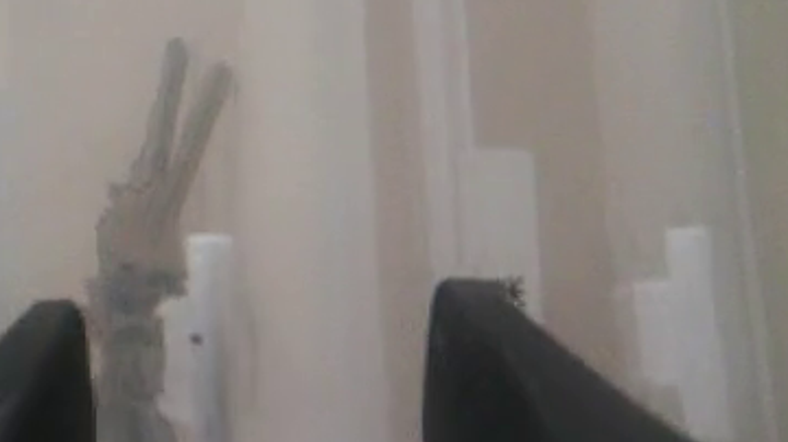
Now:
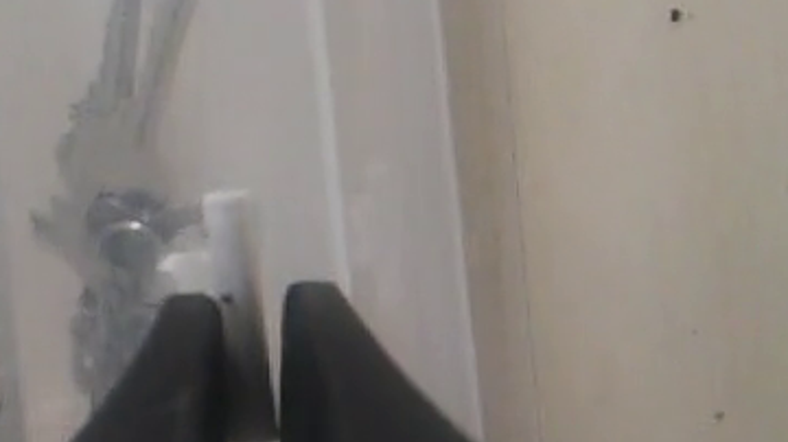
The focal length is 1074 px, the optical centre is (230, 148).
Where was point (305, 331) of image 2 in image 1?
on the gripper
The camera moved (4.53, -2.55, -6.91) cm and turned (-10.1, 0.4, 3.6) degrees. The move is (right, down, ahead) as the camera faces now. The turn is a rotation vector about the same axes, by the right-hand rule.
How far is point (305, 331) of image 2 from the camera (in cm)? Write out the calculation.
Same point in image 1: it moves with the camera, so can't triangulate
Depth ≈ 10.8 cm
